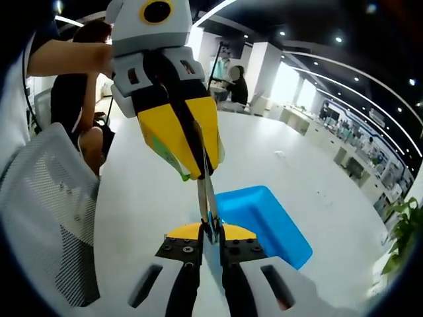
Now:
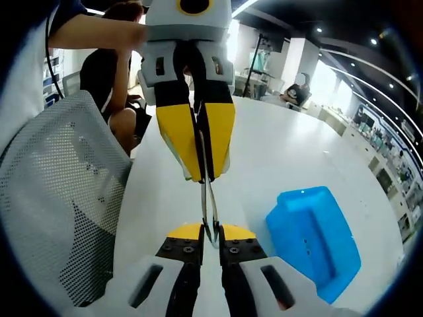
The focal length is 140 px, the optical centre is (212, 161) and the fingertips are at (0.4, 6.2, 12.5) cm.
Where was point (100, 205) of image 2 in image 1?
[77, 222]
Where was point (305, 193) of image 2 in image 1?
[243, 192]
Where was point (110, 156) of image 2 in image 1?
[81, 177]
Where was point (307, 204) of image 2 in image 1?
[248, 202]
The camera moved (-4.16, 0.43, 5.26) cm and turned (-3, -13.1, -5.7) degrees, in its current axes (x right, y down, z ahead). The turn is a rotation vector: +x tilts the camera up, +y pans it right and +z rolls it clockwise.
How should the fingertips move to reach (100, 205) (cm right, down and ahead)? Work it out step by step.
Match in image 1: (77, 222)
Lens distortion: too large to triangulate
Depth ≈ 14.7 cm
Right of the camera ≈ -16.1 cm
Down from the camera ≈ 6.2 cm
Offset = (right, down, depth) - fingertips = (-16.1, 6.2, 14.7) - (0.4, 6.2, 12.5) = (-16.5, 0.0, 2.2) cm
Between the fingers? no
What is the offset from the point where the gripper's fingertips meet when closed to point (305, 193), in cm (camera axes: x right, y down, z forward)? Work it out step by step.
Match in image 1: (243, 192)
Lens distortion: too large to triangulate
Depth ≈ 16.4 cm
Right of the camera ≈ 13.1 cm
Down from the camera ≈ 4.5 cm
Offset = (right, down, depth) - fingertips = (13.1, 4.5, 16.4) - (0.4, 6.2, 12.5) = (12.7, -1.7, 3.9) cm
Between the fingers? no
